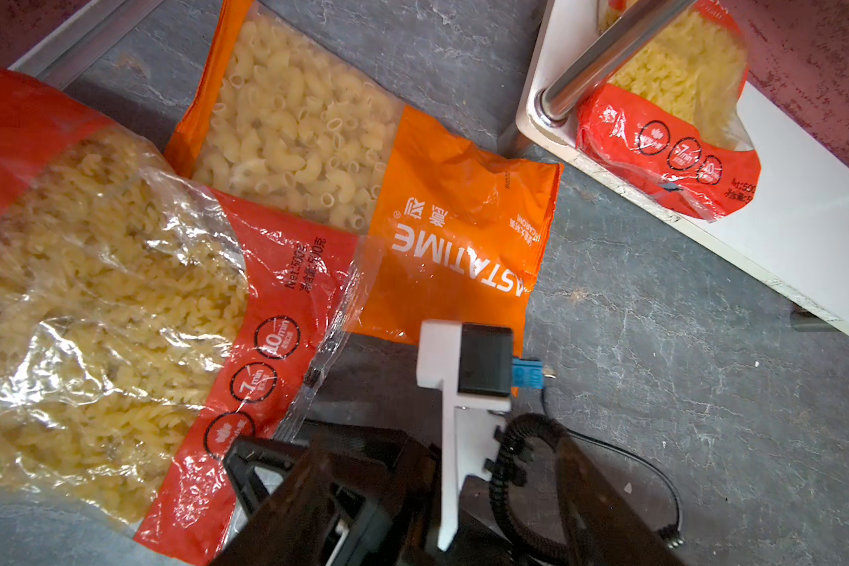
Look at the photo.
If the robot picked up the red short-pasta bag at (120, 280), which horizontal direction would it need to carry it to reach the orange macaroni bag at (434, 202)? right
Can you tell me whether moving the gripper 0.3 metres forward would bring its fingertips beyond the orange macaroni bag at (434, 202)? yes
